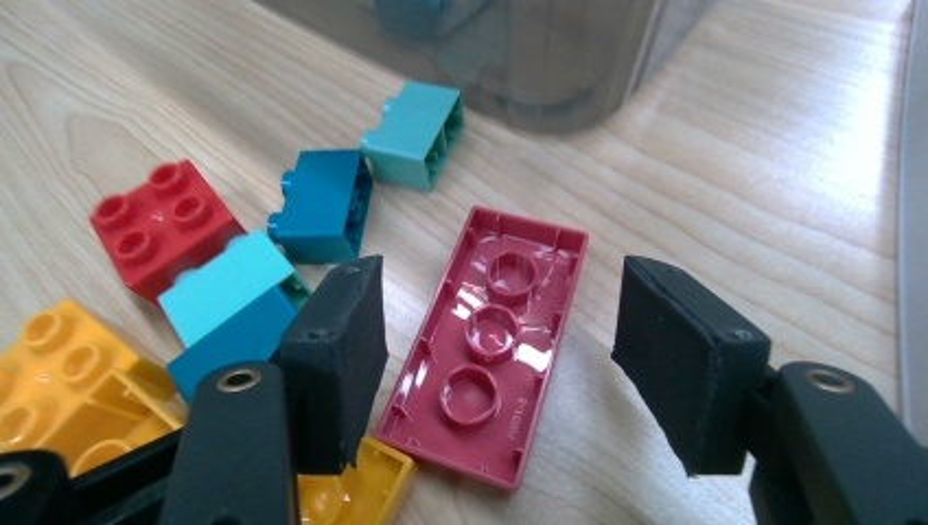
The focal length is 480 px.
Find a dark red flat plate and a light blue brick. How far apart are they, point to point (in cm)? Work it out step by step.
Dark red flat plate: at (493, 337), depth ≈ 10.3 cm
Light blue brick: at (226, 296), depth ≈ 12.1 cm
Gap in the image plane ≈ 6.7 cm
Depth gap = 12.1 − 10.3 = 1.8 cm
Distance = √(gap in the image plane² + depth gap²) = √(6.7² + 1.8²) = 6.9 cm
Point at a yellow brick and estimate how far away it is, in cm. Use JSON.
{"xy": [66, 370], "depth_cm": 10.9}
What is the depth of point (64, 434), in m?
0.103
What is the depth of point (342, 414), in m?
0.068
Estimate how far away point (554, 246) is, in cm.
13.0
